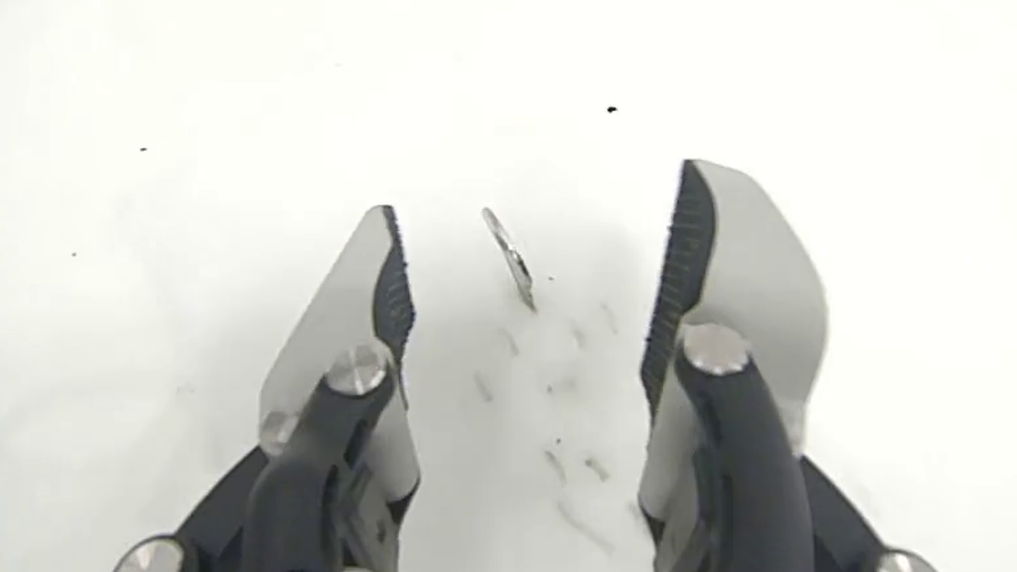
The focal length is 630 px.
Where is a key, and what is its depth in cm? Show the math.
Location: (511, 259)
Edges: (488, 207), (537, 310)
Apparent span = √((537 - 488)² + (310 - 207)²) = 114 px
Physical span ≈ 2.8 cm
Distance = focal length · physical span / apparent span = 630 · 2.8 / 114 = 15.5 cm
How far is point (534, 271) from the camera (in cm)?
15.8
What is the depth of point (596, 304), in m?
0.157
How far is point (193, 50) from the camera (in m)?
0.166
